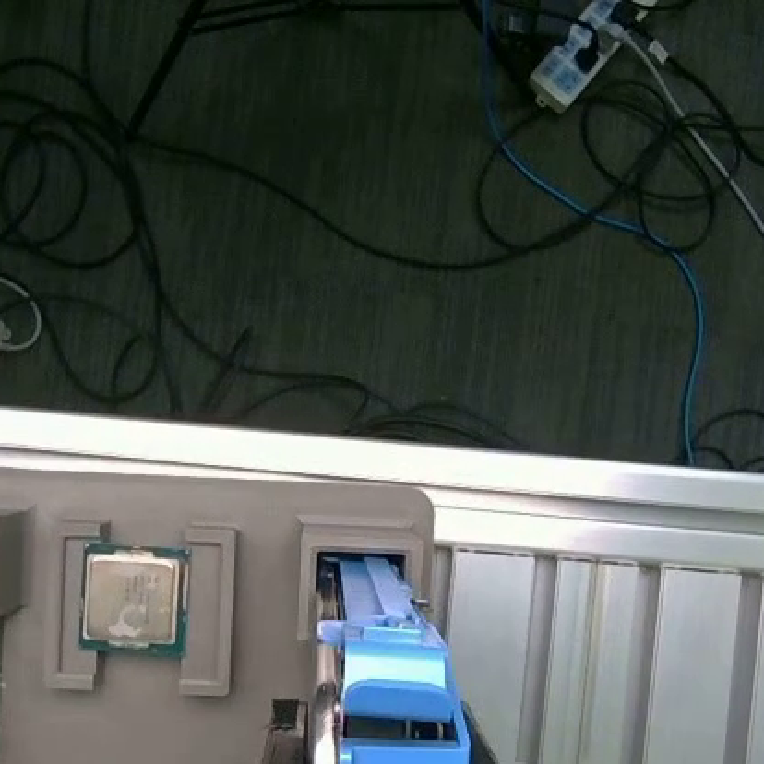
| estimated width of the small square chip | 3.4cm |
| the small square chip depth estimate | 24.6cm |
